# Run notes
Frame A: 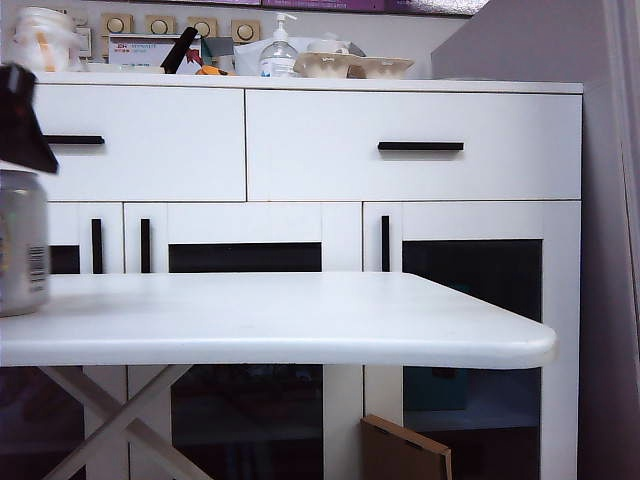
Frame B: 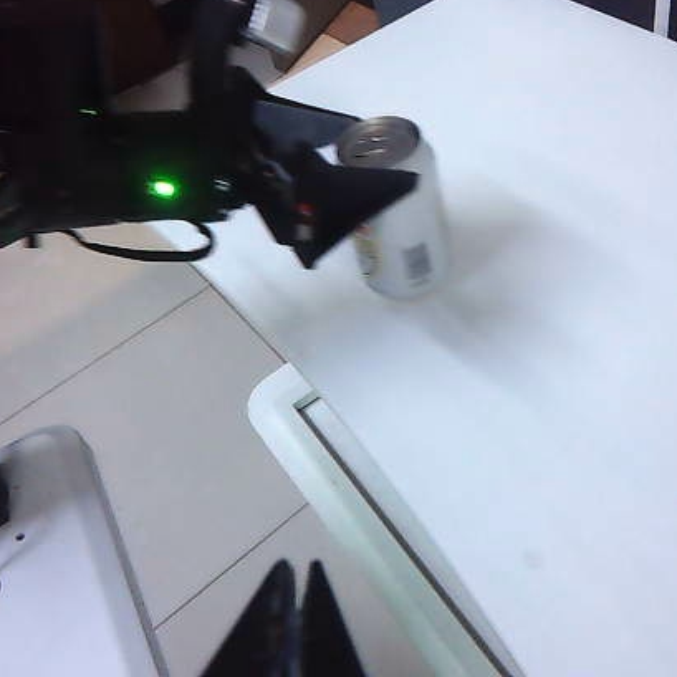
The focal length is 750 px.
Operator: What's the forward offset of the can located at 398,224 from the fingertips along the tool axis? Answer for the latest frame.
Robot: 35.2 cm
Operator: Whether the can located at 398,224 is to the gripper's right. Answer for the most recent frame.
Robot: Yep
